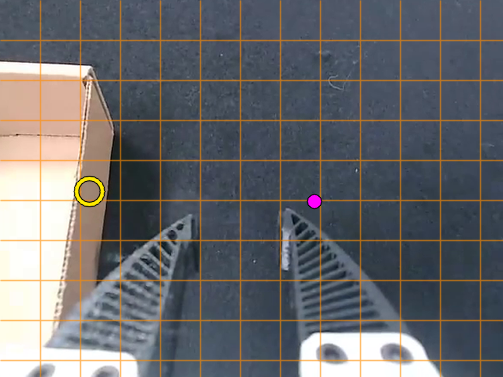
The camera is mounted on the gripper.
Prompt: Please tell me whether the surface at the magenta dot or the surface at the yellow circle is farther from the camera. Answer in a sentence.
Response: The surface at the magenta dot is deeper.

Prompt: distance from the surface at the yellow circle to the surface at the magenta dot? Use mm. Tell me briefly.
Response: About 113 mm.

